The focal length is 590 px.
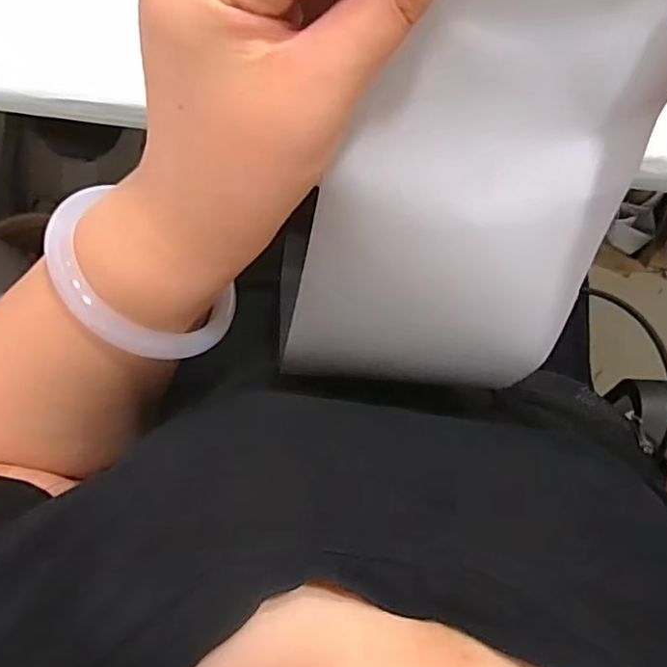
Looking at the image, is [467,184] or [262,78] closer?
[262,78]

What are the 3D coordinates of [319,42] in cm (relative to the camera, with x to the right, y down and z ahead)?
(-0.4, -8.5, 16.8)

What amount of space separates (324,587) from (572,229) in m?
0.17

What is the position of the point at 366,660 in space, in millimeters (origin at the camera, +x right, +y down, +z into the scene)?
(11, 107, 197)

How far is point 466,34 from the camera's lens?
0.626 ft

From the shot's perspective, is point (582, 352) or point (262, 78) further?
point (582, 352)

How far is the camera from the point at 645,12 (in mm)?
187

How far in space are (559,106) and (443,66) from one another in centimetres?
4.7

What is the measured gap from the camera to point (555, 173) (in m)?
0.23

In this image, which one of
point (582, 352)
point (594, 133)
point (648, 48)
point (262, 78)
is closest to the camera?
point (262, 78)

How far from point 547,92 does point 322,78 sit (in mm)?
89

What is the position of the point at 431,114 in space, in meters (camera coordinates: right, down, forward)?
(0.036, -0.081, 0.211)

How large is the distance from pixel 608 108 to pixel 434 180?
70 millimetres

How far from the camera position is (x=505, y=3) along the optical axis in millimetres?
183

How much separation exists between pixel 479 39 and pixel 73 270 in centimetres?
17.3

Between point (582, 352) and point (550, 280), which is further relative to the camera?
point (582, 352)

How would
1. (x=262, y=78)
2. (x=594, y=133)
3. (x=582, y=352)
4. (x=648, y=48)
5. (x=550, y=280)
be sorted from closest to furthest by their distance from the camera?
(x=262, y=78), (x=648, y=48), (x=594, y=133), (x=550, y=280), (x=582, y=352)

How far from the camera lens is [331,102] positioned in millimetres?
178

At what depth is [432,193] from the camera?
0.23 meters

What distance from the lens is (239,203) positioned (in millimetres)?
188

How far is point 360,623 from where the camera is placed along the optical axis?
0.687 ft

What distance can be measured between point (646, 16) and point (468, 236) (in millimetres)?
97

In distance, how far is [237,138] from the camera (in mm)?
172
